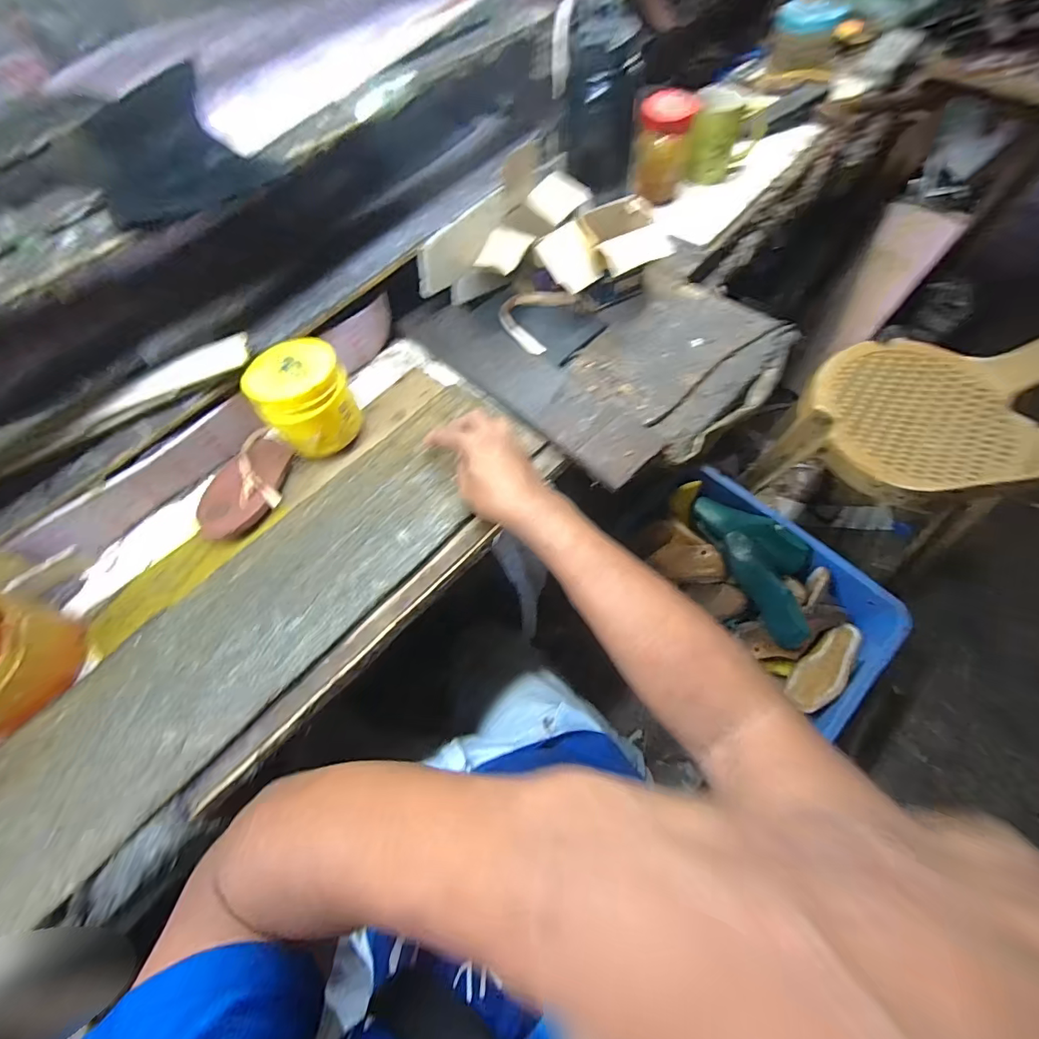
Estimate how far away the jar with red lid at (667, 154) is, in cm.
67.2
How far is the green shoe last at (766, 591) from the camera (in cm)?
89.1
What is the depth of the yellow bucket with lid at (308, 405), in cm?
50.6
